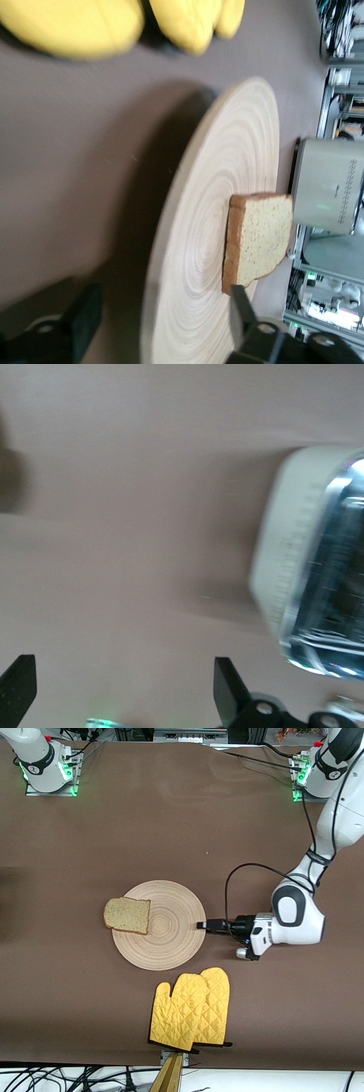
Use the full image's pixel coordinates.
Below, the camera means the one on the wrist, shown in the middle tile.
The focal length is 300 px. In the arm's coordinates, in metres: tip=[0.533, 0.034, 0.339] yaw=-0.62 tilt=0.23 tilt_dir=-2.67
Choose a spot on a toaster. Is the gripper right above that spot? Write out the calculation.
Toaster: pixel (333, 567)
Spot straight below the gripper: (161, 524)
Offset right in the image: about 0.180 m
Offset up in the image: about 0.001 m
Image right, in the arm's axes = (cos(yaw), sin(yaw)) = (cos(-0.62), sin(-0.62)) = (0.814, -0.581)
Image up, in the arm's axes = (-sin(yaw), cos(yaw)) = (0.581, 0.814)
Move = offset right * image right + offset up * image up = 0.180 * (0.814, -0.581) + 0.001 * (0.581, 0.814) = (0.147, -0.104) m
Target = tip + move = (0.533, 0.034) + (0.147, -0.104) = (0.680, -0.070) m
Length of the move = sqrt(0.147^2 + (-0.104)^2) = 0.180 m
Lined up (within 0.02 m)? 0.180 >= 0.02, so no
